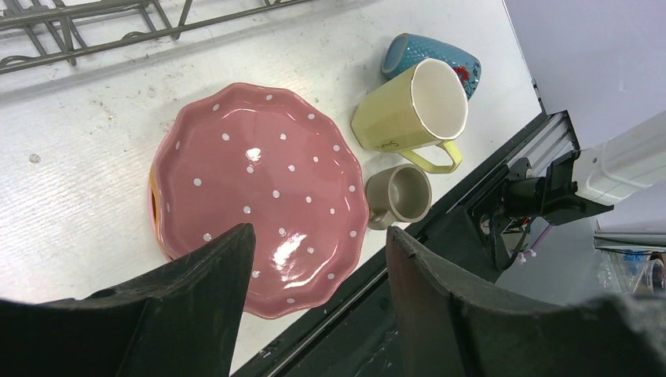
Question: If a perception system reported the blue mug's side relative to the gripper in the camera view without error, which side would it report, left or right?
1: right
2: left
Answer: 1

Question: To back off from the blue mug, should the gripper head right or left in the camera's view?
1: left
2: right
Answer: 1

